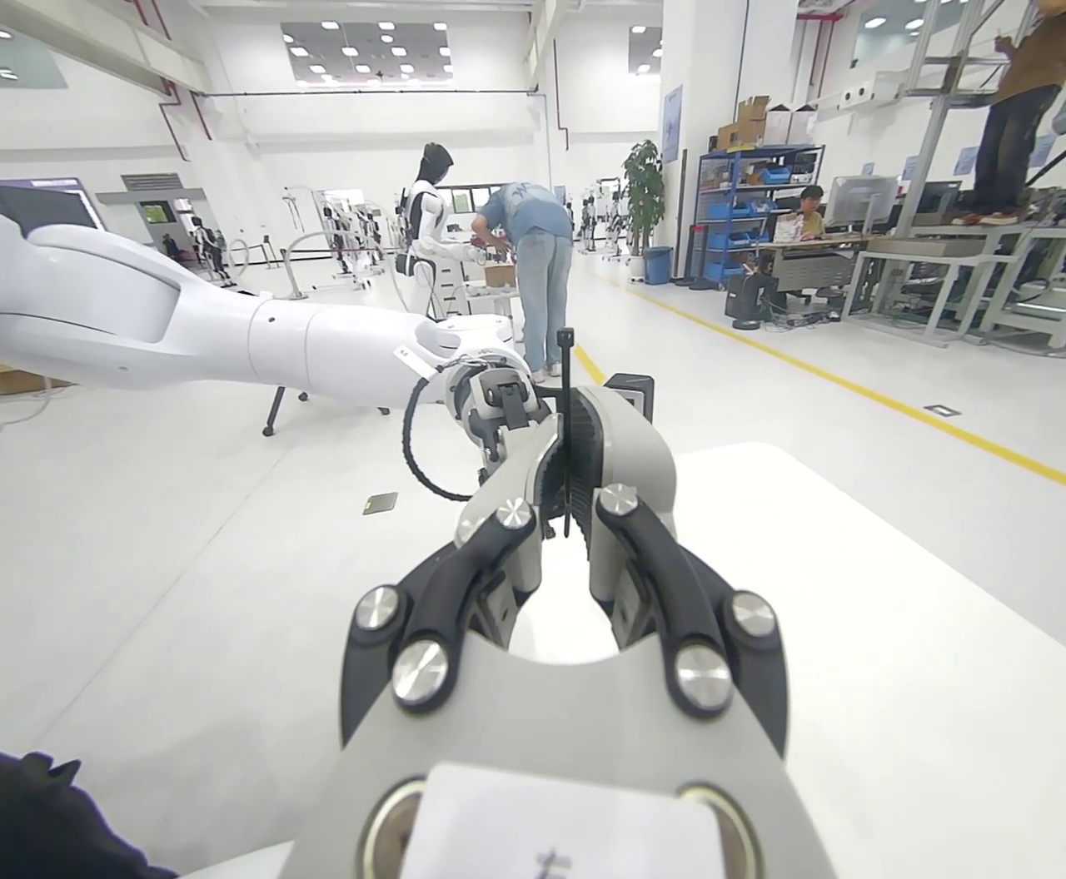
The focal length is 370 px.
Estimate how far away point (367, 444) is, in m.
2.050
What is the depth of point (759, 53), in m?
3.962
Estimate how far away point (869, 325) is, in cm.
333.5
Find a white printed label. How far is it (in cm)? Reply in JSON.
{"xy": [483, 822], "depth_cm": 4.4}
